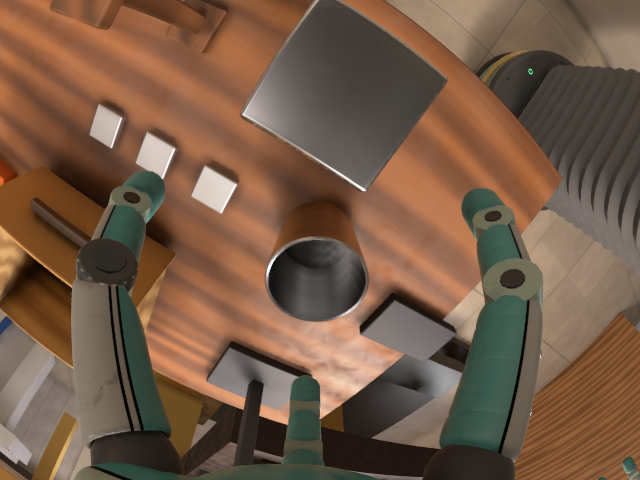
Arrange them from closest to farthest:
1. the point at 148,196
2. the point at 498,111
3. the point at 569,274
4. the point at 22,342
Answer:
the point at 148,196 < the point at 498,111 < the point at 569,274 < the point at 22,342

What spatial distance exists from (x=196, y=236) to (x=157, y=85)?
0.138 meters

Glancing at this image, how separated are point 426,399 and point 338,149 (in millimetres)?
1959

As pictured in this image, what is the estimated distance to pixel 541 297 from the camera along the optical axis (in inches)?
2.43

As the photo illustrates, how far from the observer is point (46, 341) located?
0.207 meters

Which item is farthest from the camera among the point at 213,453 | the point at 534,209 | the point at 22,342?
the point at 22,342

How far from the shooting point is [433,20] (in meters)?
0.771

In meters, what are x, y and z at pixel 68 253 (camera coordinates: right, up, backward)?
(-0.194, -0.010, -0.171)

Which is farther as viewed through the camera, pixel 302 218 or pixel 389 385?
pixel 389 385

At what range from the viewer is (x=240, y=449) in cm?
24.3

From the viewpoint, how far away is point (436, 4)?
29.17 inches

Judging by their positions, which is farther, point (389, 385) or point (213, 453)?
point (389, 385)

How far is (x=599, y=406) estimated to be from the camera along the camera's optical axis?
125.3 centimetres

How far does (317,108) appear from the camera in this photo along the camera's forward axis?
82 mm

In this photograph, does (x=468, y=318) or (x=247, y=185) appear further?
(x=468, y=318)

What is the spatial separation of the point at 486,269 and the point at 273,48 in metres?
0.201

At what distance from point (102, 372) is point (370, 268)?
0.244 metres

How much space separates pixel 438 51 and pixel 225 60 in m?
0.162

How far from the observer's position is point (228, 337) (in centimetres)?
31.2

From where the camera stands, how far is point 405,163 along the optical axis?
0.740 ft

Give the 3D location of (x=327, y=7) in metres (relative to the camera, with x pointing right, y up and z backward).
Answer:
(0.002, 0.067, -0.067)

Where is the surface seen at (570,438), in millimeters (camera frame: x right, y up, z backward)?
(1925, -1525, -1317)

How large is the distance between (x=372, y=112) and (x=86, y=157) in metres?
0.277
